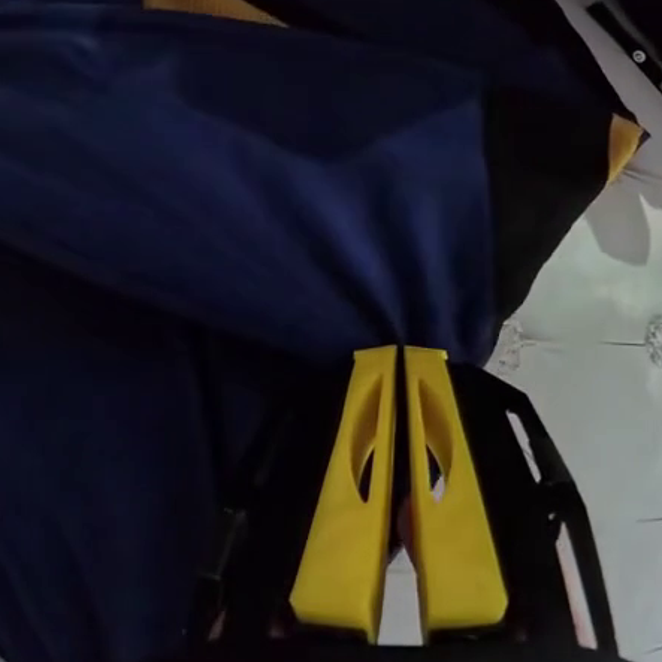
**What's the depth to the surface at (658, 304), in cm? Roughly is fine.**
Roughly 20 centimeters

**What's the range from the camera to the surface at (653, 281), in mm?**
Roughly 203 millimeters

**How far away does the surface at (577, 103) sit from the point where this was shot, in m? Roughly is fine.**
Roughly 0.20 meters

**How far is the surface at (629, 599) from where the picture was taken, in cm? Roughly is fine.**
Roughly 18 centimeters

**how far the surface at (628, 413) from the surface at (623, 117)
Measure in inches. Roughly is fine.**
Roughly 7 inches

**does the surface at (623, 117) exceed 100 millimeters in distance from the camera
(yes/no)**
Yes

